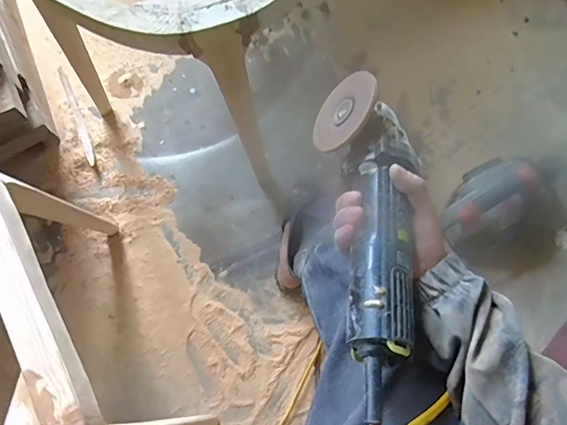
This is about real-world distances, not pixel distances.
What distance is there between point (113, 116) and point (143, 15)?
0.532m

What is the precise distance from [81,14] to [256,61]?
57.8 cm

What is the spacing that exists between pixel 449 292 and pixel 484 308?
33mm

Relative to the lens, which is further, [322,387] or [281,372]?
[281,372]

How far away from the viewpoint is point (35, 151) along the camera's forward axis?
110.1cm

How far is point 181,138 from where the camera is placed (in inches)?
44.23

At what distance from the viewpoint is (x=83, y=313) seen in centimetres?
98.0

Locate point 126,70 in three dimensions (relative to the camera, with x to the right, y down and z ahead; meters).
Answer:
(-0.421, -0.380, 1.195)

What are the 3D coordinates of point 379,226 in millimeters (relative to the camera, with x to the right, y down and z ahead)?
(90, 13, 414)

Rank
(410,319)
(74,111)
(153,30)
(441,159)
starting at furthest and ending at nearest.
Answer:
(74,111) → (441,159) → (153,30) → (410,319)

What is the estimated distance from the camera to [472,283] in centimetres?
41.5

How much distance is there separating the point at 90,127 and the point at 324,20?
673 millimetres

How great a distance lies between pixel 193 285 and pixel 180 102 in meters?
0.480

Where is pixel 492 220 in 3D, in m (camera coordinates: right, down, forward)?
(0.439, 0.018, 0.927)

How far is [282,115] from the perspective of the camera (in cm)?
123.1

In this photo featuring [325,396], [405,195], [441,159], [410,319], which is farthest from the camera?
[441,159]

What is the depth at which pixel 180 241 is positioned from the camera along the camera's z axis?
1.030m

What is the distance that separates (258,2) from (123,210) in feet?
2.012

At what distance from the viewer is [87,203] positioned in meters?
1.071

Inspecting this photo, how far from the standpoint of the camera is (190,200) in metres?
1.066

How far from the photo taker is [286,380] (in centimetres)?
90.2

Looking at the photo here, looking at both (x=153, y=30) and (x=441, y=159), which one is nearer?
(x=153, y=30)

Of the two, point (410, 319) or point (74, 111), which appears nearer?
point (410, 319)
